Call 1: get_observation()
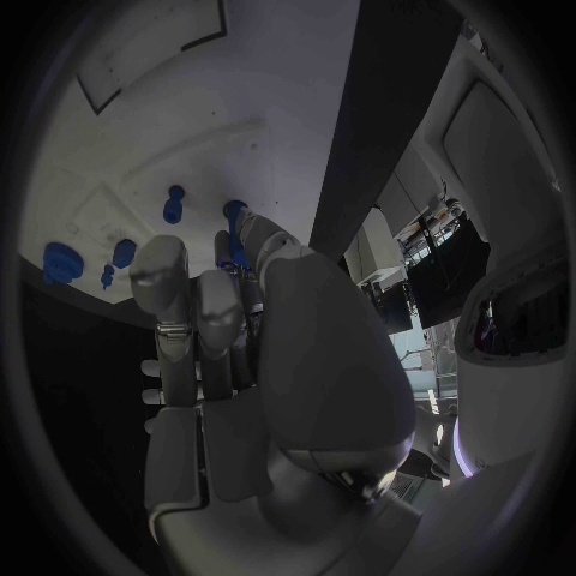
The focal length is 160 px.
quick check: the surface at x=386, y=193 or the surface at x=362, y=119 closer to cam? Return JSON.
{"estimate": "surface at x=362, y=119"}
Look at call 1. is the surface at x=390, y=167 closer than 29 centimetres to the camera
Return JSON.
{"estimate": true}
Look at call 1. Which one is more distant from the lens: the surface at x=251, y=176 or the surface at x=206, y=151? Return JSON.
{"estimate": "surface at x=251, y=176"}
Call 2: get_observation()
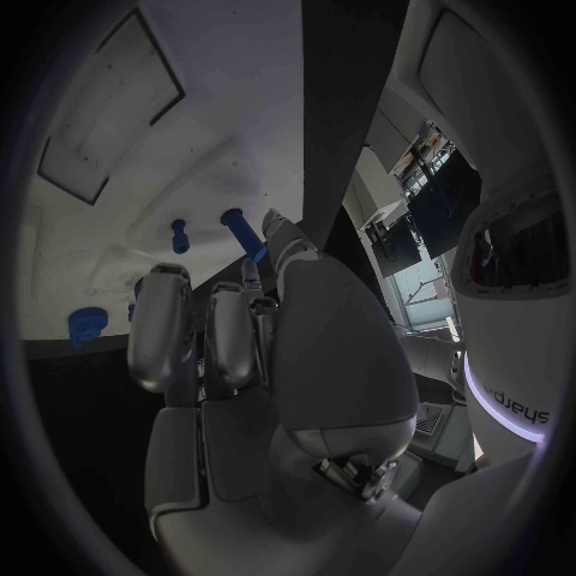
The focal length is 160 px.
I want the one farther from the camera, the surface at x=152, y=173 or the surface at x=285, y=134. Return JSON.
{"estimate": "surface at x=285, y=134"}
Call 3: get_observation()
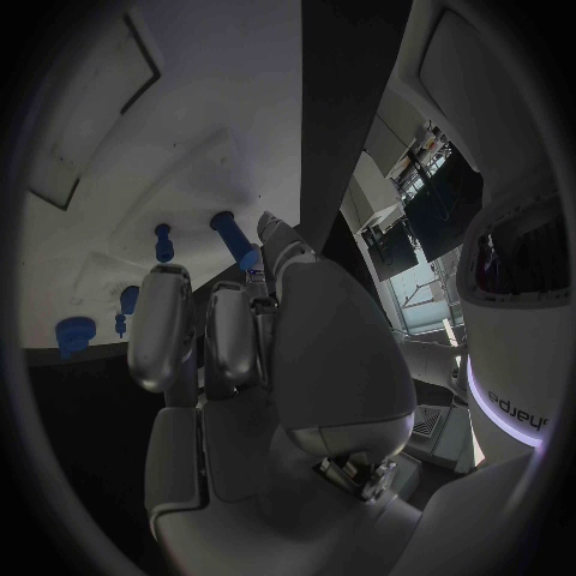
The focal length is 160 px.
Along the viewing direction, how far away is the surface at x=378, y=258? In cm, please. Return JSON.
{"estimate_cm": 155.6}
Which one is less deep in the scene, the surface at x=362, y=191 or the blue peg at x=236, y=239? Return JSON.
{"estimate": "blue peg at x=236, y=239"}
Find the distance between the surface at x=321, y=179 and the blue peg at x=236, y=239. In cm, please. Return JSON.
{"estimate_cm": 11.7}
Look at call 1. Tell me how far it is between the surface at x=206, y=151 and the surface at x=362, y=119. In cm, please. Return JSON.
{"estimate_cm": 11.2}
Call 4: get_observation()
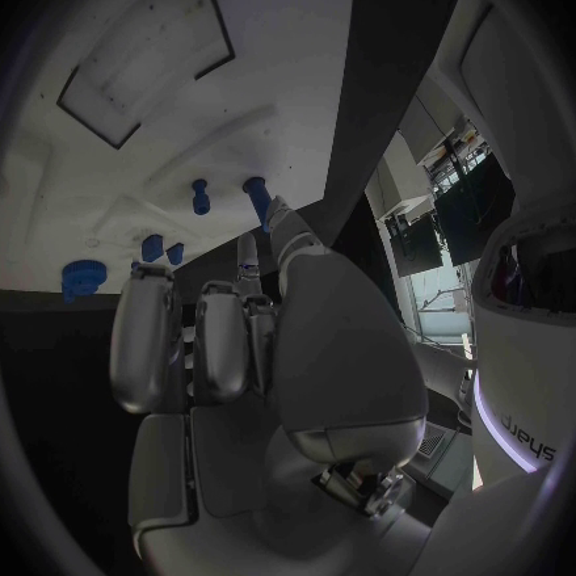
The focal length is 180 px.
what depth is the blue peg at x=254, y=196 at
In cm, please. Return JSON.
{"estimate_cm": 14.2}
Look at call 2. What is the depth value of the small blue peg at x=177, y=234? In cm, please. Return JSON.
{"estimate_cm": 10.8}
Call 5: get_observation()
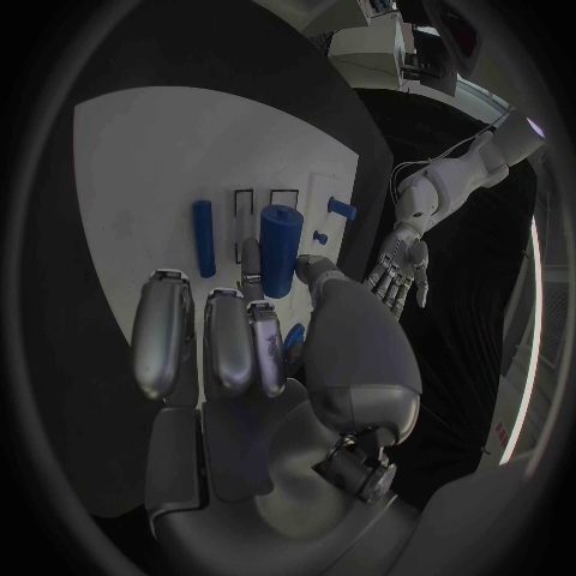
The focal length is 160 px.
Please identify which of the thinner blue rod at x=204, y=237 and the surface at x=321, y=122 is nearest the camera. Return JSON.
{"estimate": "thinner blue rod at x=204, y=237"}
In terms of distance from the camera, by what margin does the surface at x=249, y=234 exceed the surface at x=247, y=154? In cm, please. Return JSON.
{"estimate_cm": 3.6}
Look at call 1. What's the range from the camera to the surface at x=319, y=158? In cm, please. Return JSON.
{"estimate_cm": 11.2}
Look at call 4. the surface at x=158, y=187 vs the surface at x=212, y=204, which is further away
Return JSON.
{"estimate": "surface at x=212, y=204"}
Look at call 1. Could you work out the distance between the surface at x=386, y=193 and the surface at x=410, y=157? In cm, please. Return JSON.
{"estimate_cm": 26.2}
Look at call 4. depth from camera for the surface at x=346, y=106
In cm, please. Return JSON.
{"estimate_cm": 10.7}
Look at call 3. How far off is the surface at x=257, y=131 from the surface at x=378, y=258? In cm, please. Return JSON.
{"estimate_cm": 180.2}
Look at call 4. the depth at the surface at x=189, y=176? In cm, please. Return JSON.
{"estimate_cm": 10.8}
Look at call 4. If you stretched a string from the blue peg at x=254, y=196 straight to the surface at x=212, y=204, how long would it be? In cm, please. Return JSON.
{"estimate_cm": 4.5}
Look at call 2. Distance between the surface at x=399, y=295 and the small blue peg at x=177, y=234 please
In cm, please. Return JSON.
{"estimate_cm": 379.1}
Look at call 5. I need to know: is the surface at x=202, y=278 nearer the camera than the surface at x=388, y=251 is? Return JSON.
{"estimate": true}
